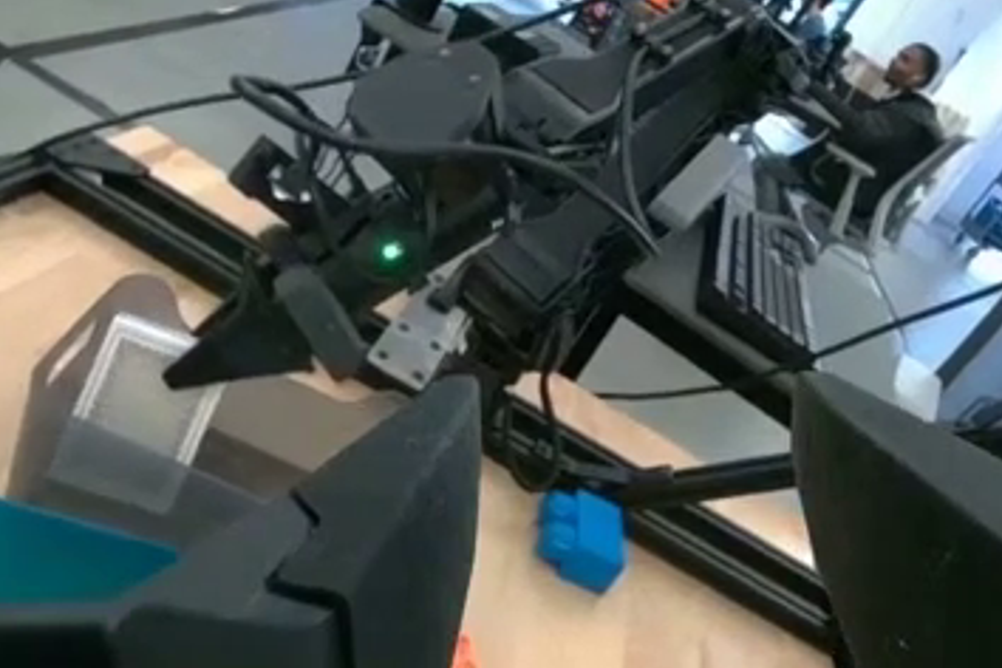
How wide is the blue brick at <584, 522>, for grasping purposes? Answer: 2.4 inches
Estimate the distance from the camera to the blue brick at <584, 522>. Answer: 25.6 inches
